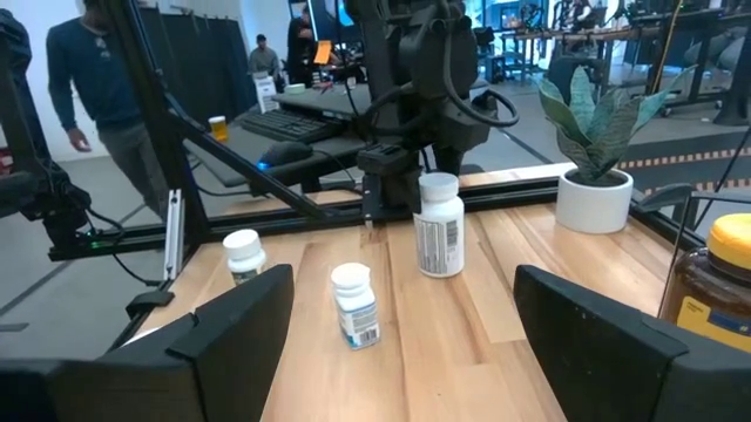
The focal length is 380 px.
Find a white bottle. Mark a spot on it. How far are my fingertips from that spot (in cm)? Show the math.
Where the fingertips would meet: at (410, 278), depth ≈ 10.9 cm
White bottle: at (439, 222), depth ≈ 46.8 cm
Ahead = object depth − fingertip depth = 46.8 − 10.9 = 35.9 cm
Right of the fingertips ≈ 7.1 cm
Down from the fingertips ≈ -0.8 cm
Distance = √(ahead² + right² + down²) = √(35.9² + 7.1² + (-0.8)²) = 36.6 cm
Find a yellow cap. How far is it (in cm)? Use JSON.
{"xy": [729, 242], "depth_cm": 21.0}
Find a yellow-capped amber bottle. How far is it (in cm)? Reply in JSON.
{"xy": [708, 294], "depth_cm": 21.8}
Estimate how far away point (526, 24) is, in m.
4.657
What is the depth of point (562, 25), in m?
4.478
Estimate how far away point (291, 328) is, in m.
0.453
